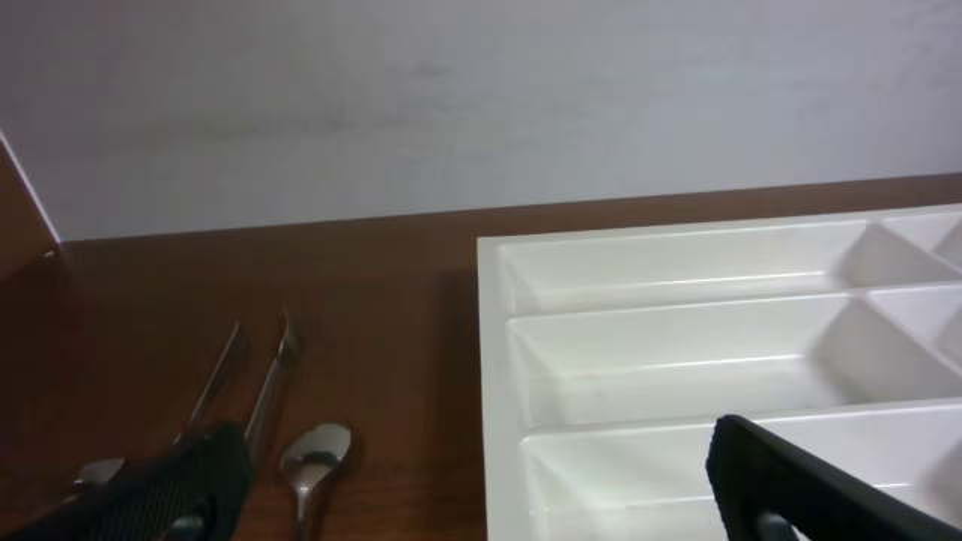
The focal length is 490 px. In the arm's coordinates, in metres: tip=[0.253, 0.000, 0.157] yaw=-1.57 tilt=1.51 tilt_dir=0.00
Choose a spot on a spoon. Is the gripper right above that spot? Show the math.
Spoon: at (316, 453)
Where the gripper would land: below the picture
Error right in the picture ~ -0.116 m
Error up in the picture ~ 0.143 m
Picture right, in the arm's axes = (cos(yaw), sin(yaw)) = (cos(-1.57), sin(-1.57)) = (0.001, -1.000)
Picture up, in the arm's axes = (-sin(yaw), cos(yaw)) = (1.000, 0.001)
Move = error right * picture right + error up * picture up = -0.116 * (0.001, -1.000) + 0.143 * (1.000, 0.001) = (0.143, 0.116) m
Target = tip + move = (0.253, 0.000) + (0.143, 0.116) = (0.396, 0.116) m
Distance to move = sqrt(0.143**2 + 0.116**2) = 0.184 m
Lined up (within 0.02 m)? 0.184 >= 0.02, so no
